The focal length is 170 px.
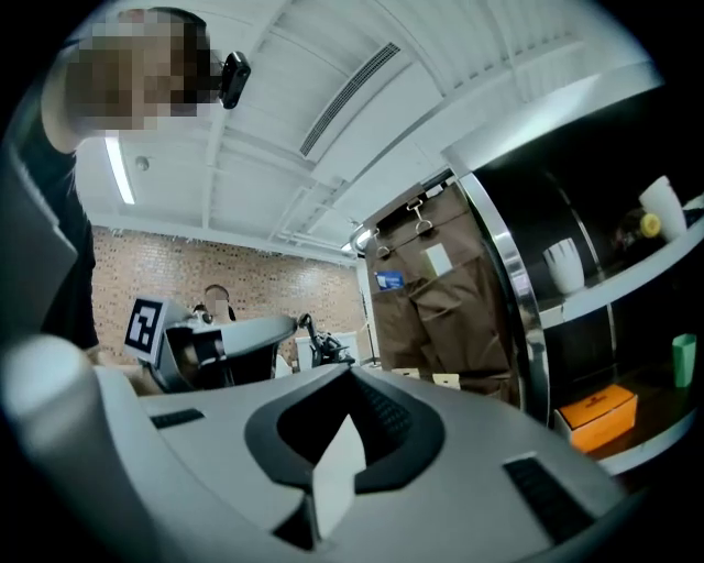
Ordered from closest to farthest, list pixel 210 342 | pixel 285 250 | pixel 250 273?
pixel 210 342, pixel 250 273, pixel 285 250

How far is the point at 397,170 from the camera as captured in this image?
6.942ft

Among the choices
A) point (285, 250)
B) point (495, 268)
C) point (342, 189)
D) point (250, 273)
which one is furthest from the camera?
point (285, 250)

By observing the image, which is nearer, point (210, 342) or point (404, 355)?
point (210, 342)

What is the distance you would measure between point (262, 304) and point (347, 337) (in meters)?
1.588

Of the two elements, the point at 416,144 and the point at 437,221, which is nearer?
the point at 437,221

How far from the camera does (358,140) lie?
4.706 ft

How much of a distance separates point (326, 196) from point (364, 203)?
2.171ft

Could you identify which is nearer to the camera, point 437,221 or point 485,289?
point 485,289

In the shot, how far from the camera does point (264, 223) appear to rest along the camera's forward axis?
288.1 cm

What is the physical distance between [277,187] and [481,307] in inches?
112.63

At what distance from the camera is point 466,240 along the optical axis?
23.5 cm

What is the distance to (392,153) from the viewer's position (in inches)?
70.76

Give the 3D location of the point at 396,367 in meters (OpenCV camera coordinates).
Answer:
(0.091, 0.181, 0.314)

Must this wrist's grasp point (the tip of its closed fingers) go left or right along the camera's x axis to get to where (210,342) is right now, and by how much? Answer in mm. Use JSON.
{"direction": "left", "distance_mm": 124}

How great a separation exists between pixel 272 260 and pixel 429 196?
10.776 feet

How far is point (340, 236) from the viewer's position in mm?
3517

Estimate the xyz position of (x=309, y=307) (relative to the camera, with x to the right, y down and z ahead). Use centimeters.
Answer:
(-83.3, 52.6, 314.2)

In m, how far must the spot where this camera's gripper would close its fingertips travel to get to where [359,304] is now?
3.677

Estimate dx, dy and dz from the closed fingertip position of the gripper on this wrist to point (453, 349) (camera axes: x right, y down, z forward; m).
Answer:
(0.159, 0.051, 0.110)

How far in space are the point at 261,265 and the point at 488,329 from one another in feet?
11.010

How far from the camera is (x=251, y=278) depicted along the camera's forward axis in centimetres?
273.9

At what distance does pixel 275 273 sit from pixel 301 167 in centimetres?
191.4

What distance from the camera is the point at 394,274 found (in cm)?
26.9

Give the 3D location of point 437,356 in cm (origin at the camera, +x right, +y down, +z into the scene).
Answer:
(14.3, 12.9, 24.8)

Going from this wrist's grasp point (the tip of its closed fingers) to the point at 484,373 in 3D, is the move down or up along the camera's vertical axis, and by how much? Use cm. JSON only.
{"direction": "down", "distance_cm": 8.6}

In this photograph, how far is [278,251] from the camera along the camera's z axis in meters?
3.158
